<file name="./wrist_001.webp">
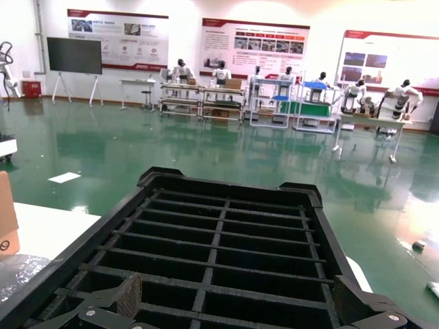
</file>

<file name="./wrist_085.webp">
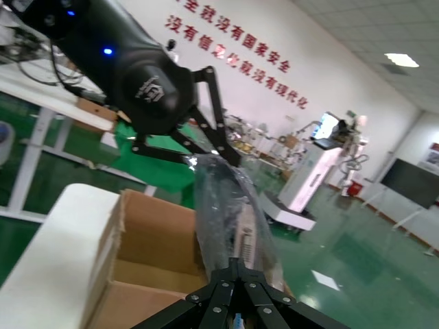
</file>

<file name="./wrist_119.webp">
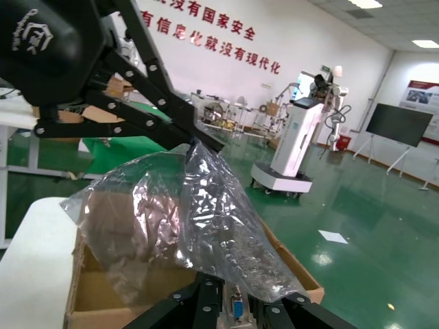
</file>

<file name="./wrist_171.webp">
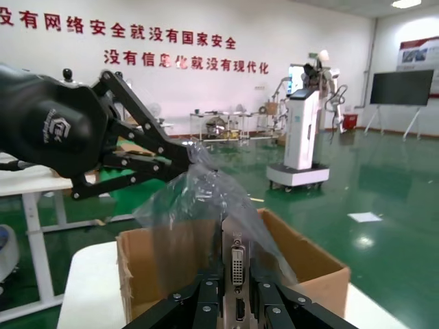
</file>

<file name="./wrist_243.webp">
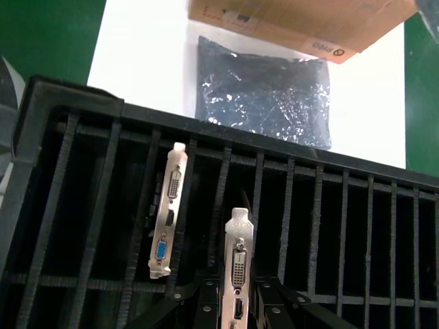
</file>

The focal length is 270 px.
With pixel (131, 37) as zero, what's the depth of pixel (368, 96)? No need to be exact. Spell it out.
Twelve centimetres
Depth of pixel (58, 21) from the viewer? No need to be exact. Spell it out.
One hundred two centimetres
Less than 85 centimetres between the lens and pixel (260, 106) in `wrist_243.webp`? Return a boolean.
True
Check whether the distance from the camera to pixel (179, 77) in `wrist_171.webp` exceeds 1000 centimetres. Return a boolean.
False
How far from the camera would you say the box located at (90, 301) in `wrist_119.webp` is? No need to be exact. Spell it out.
Forty-four centimetres
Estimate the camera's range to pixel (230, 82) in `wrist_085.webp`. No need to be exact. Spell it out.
Five hundred fifty-nine centimetres
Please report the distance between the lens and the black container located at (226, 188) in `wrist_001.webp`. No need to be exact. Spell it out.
Fifty-five centimetres
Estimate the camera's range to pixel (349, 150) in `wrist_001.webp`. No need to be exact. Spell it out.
Four hundred seventy-seven centimetres
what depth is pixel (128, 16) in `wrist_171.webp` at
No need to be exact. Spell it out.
Four hundred ninety-three centimetres
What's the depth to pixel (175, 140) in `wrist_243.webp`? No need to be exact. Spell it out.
Twenty-seven centimetres
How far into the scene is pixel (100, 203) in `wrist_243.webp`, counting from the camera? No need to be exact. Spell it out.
Twenty-four centimetres
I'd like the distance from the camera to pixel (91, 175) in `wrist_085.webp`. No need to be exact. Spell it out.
Two hundred thirty-one centimetres
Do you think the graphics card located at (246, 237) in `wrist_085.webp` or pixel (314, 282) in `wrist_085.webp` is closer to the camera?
The graphics card located at (246, 237) in `wrist_085.webp`
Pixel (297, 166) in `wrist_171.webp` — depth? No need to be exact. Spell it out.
Three hundred seventeen centimetres
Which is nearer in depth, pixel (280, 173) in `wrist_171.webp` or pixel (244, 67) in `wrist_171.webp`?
Pixel (280, 173) in `wrist_171.webp`
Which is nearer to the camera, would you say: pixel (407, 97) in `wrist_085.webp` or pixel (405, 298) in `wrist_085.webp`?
Pixel (405, 298) in `wrist_085.webp`
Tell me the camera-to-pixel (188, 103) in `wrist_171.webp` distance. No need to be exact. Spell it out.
Five hundred sixty-one centimetres
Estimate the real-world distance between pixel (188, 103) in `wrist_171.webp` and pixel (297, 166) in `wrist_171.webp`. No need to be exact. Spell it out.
Three hundred nineteen centimetres
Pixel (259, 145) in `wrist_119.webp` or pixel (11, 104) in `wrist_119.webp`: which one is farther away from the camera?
Pixel (259, 145) in `wrist_119.webp`
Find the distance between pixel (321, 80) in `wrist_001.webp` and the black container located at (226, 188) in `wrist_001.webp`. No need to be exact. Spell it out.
Six hundred nine centimetres
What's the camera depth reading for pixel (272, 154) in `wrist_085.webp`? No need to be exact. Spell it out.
Five hundred ninety-one centimetres
